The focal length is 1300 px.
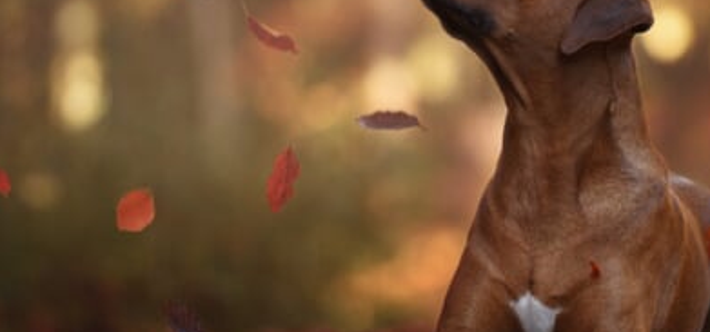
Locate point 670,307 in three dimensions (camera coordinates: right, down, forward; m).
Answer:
(1.12, 0.50, 4.60)

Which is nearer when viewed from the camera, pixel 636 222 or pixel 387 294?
pixel 636 222

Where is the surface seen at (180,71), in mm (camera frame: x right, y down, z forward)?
(-2441, -1324, 18435)

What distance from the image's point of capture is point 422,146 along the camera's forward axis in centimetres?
1776

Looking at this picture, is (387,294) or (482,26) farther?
(387,294)

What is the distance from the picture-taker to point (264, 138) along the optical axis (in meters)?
16.4

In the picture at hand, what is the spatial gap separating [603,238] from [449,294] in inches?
23.1

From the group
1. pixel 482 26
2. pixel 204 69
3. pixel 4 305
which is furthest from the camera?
pixel 204 69

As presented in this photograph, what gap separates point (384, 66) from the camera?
60.7 feet

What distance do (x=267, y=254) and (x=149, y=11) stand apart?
7823 millimetres

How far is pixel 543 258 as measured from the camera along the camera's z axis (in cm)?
431

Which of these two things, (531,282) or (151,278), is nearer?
(531,282)

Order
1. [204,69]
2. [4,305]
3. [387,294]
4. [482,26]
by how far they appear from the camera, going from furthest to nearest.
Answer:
1. [204,69]
2. [387,294]
3. [4,305]
4. [482,26]

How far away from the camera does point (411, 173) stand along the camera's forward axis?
54.6ft

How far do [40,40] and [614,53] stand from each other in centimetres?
1109

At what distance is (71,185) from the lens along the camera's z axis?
11.5 m

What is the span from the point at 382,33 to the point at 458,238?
3.22 m

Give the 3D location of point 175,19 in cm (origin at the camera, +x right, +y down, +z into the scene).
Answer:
(-260, -213, 1904)

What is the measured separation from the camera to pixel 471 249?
14.8ft

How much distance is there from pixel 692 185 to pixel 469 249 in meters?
1.38

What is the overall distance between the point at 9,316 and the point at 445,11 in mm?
6523

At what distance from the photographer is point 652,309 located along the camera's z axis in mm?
4433

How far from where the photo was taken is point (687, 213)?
496cm
